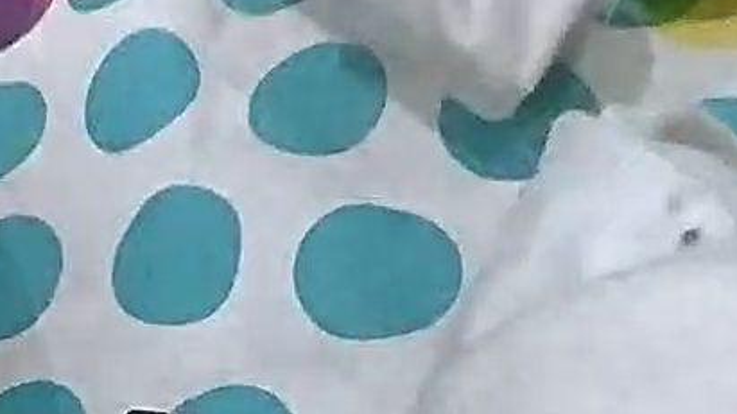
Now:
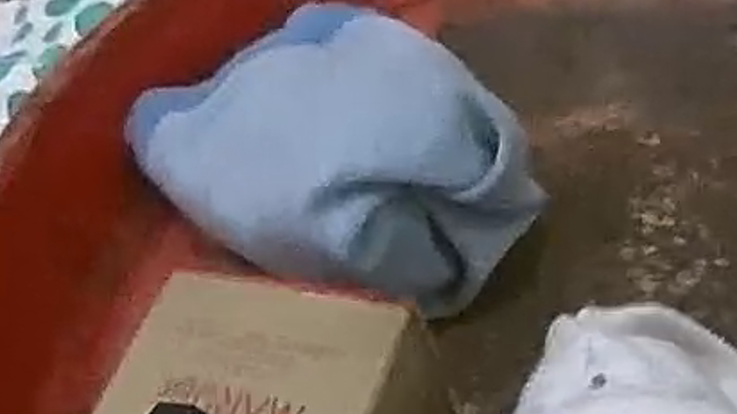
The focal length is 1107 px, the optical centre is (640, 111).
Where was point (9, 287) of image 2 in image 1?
out of view
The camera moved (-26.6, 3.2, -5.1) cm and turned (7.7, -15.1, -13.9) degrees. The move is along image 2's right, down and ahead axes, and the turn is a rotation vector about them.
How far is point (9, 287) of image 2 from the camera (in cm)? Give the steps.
Same point in image 1: out of view, so can't triangulate
Depth: about 19.8 cm
